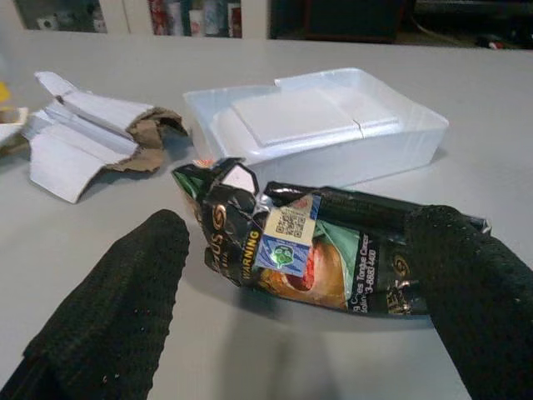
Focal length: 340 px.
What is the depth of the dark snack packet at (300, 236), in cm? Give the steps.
Actual span ≈ 4.7 cm
Endpoints: (285, 298), (313, 187)
Span in pixels = √((313 - 285)² + (298 - 187)²) = 114 px
Depth = focal length × actual span / span in pixels = 340 × 4.7 / 114 = 14.0 cm
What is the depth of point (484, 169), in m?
0.229
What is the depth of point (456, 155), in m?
0.245
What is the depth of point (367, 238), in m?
0.136
